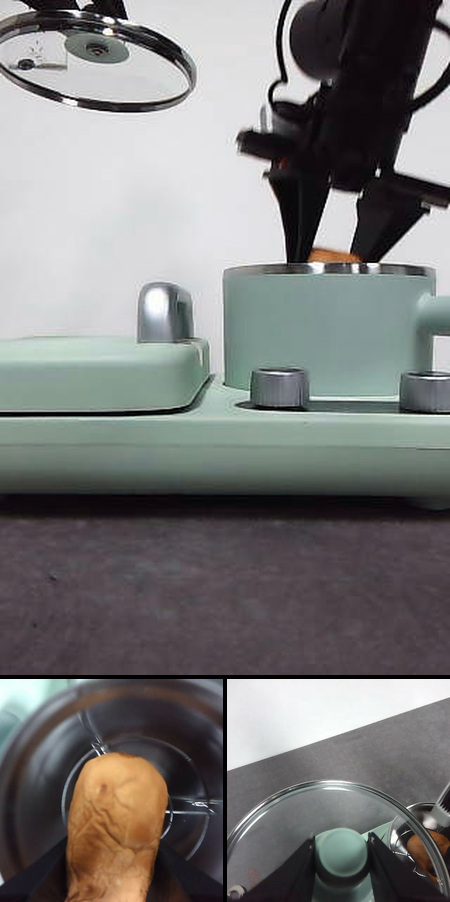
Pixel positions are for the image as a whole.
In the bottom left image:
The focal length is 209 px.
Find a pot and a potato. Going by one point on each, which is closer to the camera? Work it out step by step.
Pot: at (26, 771), depth ≈ 14.5 cm
Potato: at (116, 819), depth ≈ 8.1 cm
Compare the depths: 8.1 < 14.5
Answer: potato
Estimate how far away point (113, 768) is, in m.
0.085
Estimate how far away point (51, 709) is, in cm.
13.0
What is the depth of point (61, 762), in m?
0.150
